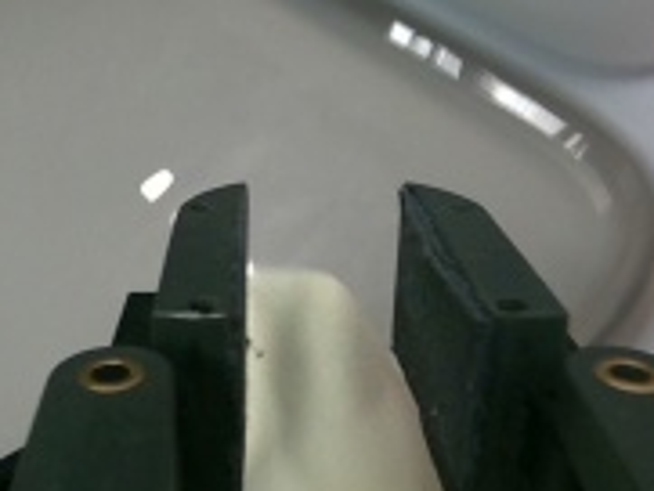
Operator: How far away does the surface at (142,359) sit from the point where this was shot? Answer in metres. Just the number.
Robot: 0.071
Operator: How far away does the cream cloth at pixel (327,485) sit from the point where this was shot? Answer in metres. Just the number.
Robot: 0.100
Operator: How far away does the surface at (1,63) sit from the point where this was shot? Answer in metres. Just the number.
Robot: 0.200
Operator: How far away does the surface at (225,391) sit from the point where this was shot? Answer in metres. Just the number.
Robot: 0.077
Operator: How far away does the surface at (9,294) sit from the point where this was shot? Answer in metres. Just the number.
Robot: 0.161
